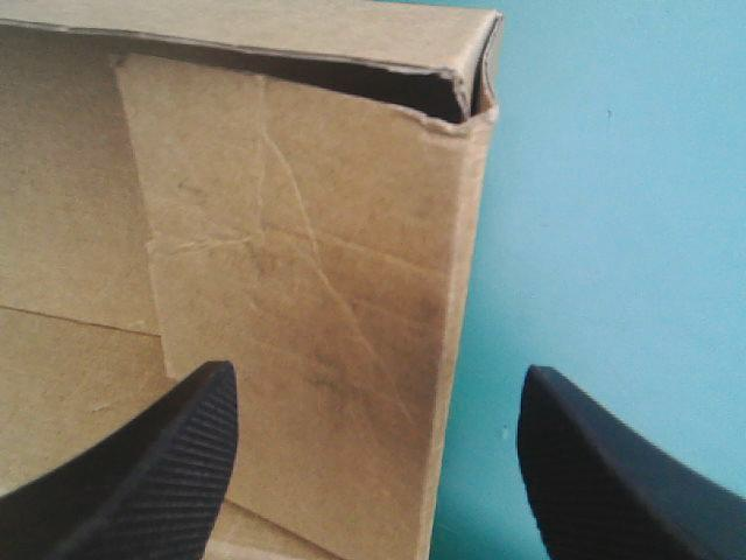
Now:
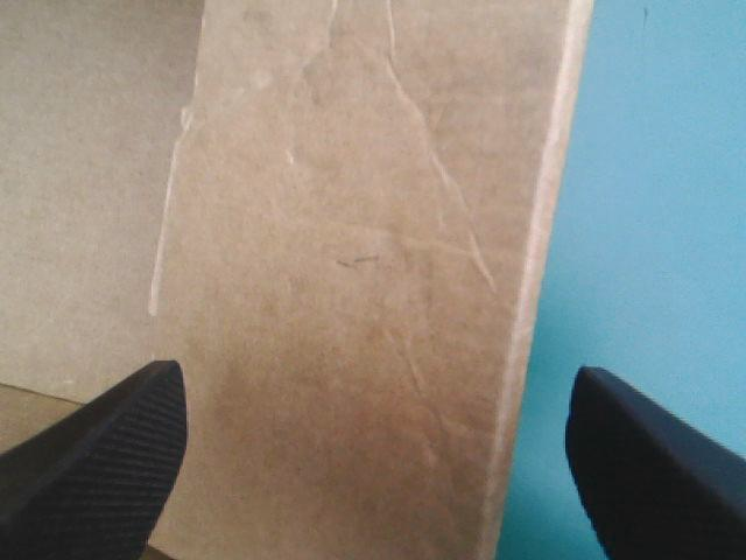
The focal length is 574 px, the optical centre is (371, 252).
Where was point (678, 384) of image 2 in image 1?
[645, 376]
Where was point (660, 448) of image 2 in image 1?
on the gripper
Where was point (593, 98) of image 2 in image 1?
[581, 165]
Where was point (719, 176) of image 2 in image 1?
[673, 224]
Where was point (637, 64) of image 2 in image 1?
[612, 142]
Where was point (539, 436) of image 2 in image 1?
hidden
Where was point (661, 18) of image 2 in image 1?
[630, 110]
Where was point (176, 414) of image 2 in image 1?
on the gripper
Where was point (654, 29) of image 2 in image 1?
[625, 118]
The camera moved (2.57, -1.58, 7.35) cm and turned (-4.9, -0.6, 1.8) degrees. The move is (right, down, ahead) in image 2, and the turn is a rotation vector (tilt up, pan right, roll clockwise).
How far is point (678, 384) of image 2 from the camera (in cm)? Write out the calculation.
Same point in image 1: (645, 376)
Lens distortion: small
Without the rotation = (645, 376) rotated by (4.9, 0.6, -1.8) degrees = (651, 317)
Shift in y = 317 - 384 = -67 px
Pixels from centre = 317 - 252 = 65 px
Depth = (focal length * move down - pixels from centre * move ahead) / shift = (574 * (-1.58) - 65 * 7.35) / (-67) = (-906.92 - 477.75) / (-67) = -1384.67 / (-67) = 20.7 cm
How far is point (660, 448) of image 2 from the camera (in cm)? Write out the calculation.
Same point in image 1: it moves with the camera, so can't triangulate
Depth: about 8.8 cm
